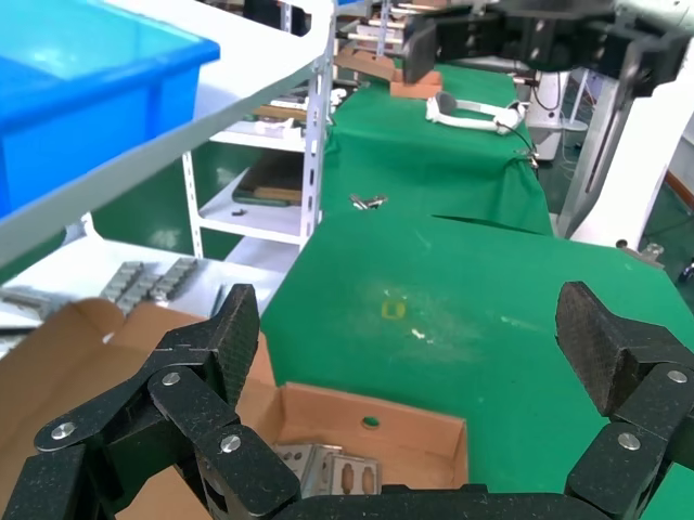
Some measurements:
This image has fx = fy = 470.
Prompt: distance camera pixel x=262, y=194
Response: 188.2 centimeters

Prompt: distance camera pixel x=637, y=190
Response: 168.4 centimeters

Prompt: distance camera pixel x=102, y=245
Response: 94.4 centimeters

Prompt: distance camera pixel x=273, y=53
Response: 62.0 centimeters

Prompt: distance camera pixel x=425, y=31
Response: 25.8 centimeters

Prompt: distance camera pixel x=401, y=252
Response: 75.7 centimeters

Prompt: please estimate depth for pixel x=627, y=189
Response: 169.8 centimeters

